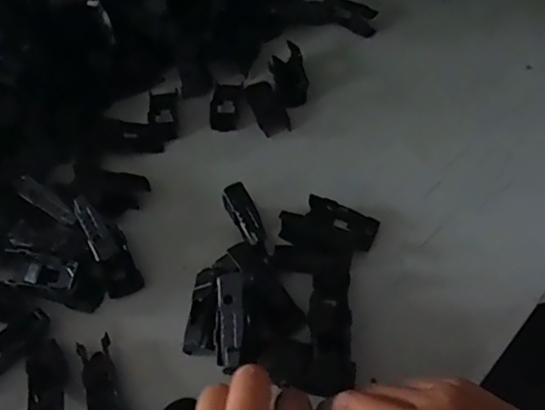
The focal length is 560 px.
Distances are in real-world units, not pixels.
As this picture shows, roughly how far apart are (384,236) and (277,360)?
0.123m

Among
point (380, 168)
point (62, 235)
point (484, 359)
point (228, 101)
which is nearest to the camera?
point (484, 359)

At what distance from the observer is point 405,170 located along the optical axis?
427mm

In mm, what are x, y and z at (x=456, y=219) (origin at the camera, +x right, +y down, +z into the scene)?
(132, 10, 404)

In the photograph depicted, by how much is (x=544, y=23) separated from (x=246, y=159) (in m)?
0.349

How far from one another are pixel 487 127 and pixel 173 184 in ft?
0.820

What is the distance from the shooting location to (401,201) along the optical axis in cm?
40.8

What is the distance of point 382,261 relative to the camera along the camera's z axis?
0.385 metres

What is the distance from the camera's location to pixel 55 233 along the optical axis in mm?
382

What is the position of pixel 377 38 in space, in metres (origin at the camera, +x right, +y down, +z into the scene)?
(0.101, -0.160, 0.541)

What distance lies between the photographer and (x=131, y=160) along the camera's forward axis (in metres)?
0.438

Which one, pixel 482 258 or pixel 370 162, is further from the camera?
pixel 370 162

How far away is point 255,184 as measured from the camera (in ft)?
1.404

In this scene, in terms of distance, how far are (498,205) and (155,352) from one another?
0.265 m

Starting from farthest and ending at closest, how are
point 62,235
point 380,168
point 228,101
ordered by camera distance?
point 228,101 > point 380,168 > point 62,235

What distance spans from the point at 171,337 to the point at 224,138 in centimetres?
17.4

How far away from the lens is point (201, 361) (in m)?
0.341

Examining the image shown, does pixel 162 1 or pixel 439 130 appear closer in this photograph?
pixel 439 130

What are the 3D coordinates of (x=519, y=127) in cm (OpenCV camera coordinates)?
(19.8, -6.2, 45.2)

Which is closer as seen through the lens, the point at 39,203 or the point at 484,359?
the point at 484,359

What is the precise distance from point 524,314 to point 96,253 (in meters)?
0.275

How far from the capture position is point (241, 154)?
0.445 m

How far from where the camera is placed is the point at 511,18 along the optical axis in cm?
55.2
